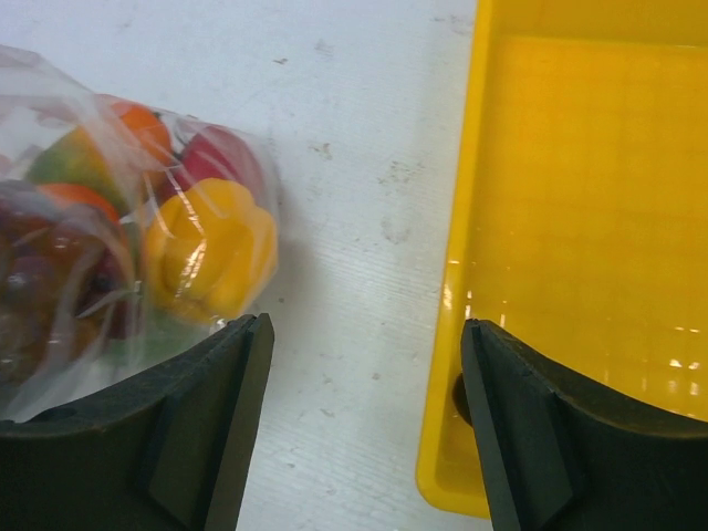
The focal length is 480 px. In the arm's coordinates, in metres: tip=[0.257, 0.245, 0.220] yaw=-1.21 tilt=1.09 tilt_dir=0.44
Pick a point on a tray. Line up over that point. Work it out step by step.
Tray: at (458, 221)
Going straight down, the gripper lands at: (411, 350)
Error right in the image ≈ 0.036 m
Error up in the image ≈ 0.081 m
Image right, in the arm's axes = (cos(yaw), sin(yaw)) = (cos(-1.21), sin(-1.21)) = (0.353, -0.936)
Image up, in the arm's axes = (-sin(yaw), cos(yaw)) = (0.936, 0.353)
Move = error right × image right + error up × image up = 0.036 × (0.353, -0.936) + 0.081 × (0.936, 0.353) = (0.089, -0.005) m
New position = tip + move = (0.257, 0.245) + (0.089, -0.005) = (0.346, 0.240) m
Distance to move = √(0.089² + (-0.005)²) = 0.089 m
Already lined up (within 0.02 m)? 0.089 ≥ 0.02, so no
